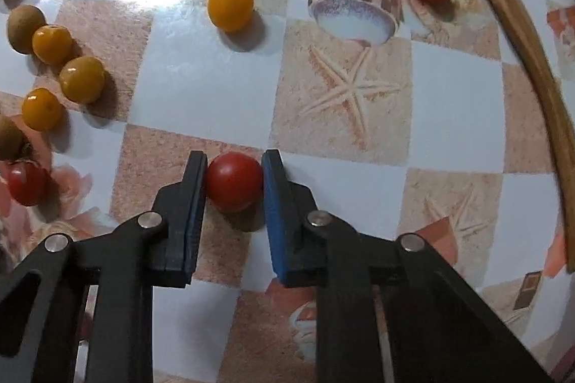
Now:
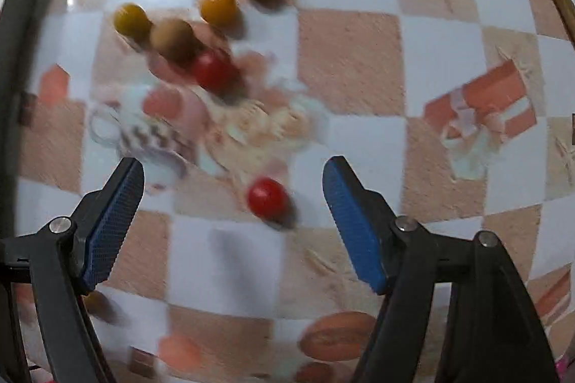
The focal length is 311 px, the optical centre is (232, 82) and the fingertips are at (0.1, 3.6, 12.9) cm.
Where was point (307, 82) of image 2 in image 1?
[119, 219]
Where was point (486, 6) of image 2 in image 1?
[424, 138]
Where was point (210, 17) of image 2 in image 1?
[29, 121]
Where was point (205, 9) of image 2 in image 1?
[25, 111]
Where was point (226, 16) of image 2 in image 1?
[48, 122]
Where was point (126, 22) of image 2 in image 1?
out of view
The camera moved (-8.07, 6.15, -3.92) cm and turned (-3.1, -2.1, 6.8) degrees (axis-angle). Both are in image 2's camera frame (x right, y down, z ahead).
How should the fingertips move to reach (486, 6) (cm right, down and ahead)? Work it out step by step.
Same point in image 1: (424, 138)
Lens distortion: too large to triangulate
Depth by eye: about 16.0 cm
Right of the camera: about 17.9 cm
Down from the camera: about -5.4 cm
From the fingertips = (right, down, depth) - fingertips = (17.9, -5.4, 16.0) - (0.1, 3.6, 12.9) = (17.8, -9.0, 3.1) cm
Between the fingers? no
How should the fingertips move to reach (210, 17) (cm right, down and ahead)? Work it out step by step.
Same point in image 1: (29, 121)
Lens distortion: too large to triangulate
Depth by eye: about 17.3 cm
Right of the camera = (x - centre x) * depth / focal length = (210 - 232) * 17.3 / 311 = -1.2 cm
Down from the camera = (y - centre y) * depth / focal length = (17 - 82) * 17.3 / 311 = -3.6 cm
From the fingertips = (right, down, depth) - fingertips = (-1.2, -3.6, 17.3) - (0.1, 3.6, 12.9) = (-1.3, -7.2, 4.4) cm
Between the fingers? no
